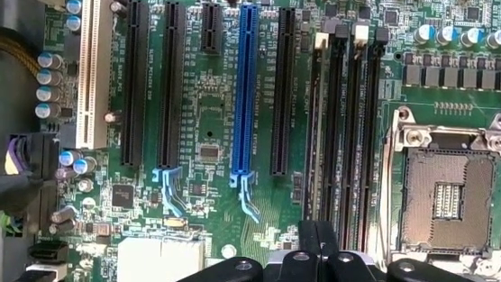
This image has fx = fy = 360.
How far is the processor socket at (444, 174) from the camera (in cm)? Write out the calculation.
Actual size ~ 7.1 cm
Edge pixels: (440, 254), (447, 126)
Size in the image = sqrt((447 - 440)**2 + (254 - 126)**2) = 128 px
Depth = focal length * actual size / size in the image = 360 * 7.1 / 128 = 20.0 cm
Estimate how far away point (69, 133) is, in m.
0.192
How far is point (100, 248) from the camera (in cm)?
20.0
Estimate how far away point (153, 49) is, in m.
0.197
